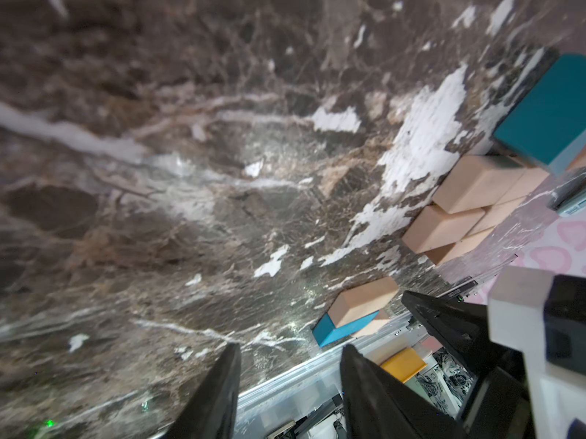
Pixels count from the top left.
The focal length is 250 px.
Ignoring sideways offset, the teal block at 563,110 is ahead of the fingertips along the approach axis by 6 cm.
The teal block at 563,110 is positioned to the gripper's right.
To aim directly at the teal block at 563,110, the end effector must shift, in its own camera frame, up.
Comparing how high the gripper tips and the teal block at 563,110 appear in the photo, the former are lower.
